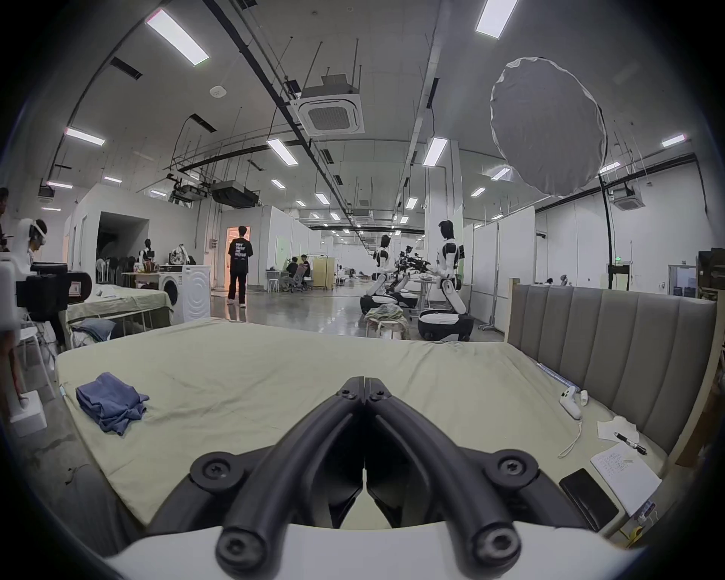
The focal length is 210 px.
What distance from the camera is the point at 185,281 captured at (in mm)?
2120

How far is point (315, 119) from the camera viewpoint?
2.659m

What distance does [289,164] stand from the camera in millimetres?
4513

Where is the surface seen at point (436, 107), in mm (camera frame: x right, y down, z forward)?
(1901, -4674, 3983)

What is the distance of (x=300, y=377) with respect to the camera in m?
0.640

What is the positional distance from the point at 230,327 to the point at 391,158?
7.504 meters

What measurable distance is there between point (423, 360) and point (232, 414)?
725 mm

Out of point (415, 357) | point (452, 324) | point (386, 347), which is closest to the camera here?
point (415, 357)

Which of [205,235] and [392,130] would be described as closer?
[392,130]

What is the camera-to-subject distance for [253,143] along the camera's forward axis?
17.548ft

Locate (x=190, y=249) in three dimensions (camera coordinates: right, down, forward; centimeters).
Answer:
(-622.3, -148.6, 606.0)

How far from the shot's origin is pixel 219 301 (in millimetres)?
4818

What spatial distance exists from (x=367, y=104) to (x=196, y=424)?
252.97 inches

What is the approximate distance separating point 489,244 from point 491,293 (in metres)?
0.844

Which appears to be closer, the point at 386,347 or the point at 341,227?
the point at 386,347

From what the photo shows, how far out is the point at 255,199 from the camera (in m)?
6.787

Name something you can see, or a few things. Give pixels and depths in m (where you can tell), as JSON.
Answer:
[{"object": "blue short-sleeved shirt", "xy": [110, 404]}, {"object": "white controller", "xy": [571, 407]}, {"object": "dark phone", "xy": [588, 499]}, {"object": "padded grey headboard", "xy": [607, 354]}, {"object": "pale green bed sheet", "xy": [255, 373], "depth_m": 0.618}, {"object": "notebook", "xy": [624, 479]}]

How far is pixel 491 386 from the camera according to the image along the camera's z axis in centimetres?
58.1
